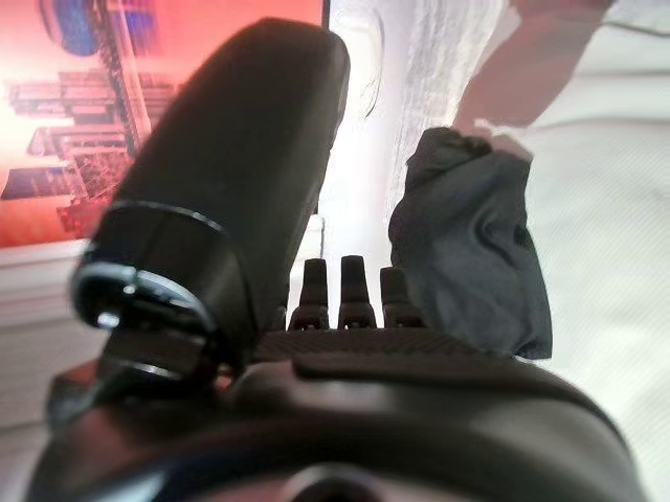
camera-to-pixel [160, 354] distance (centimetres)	5.2
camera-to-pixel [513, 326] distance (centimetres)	32.7
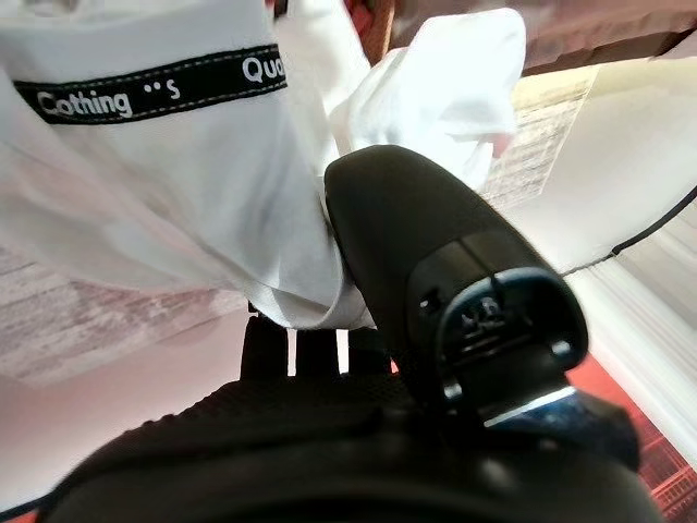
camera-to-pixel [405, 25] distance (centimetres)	51.4
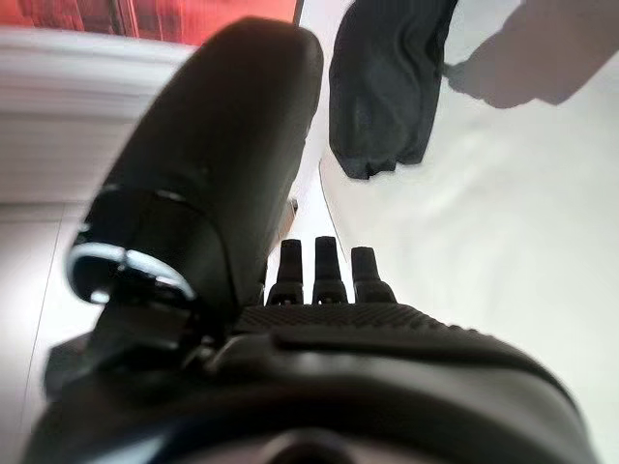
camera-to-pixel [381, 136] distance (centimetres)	40.7
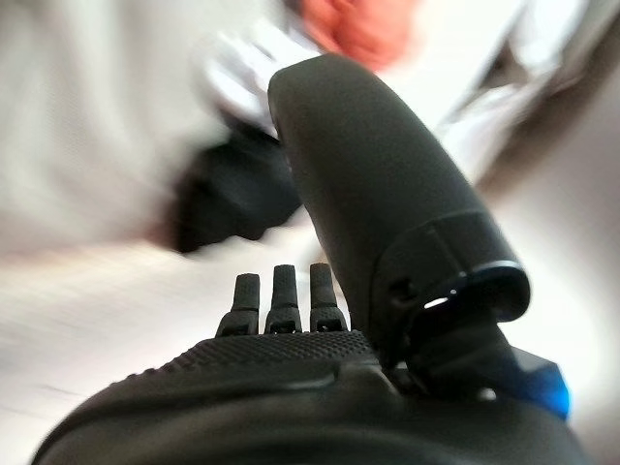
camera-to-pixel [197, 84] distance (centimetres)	36.7
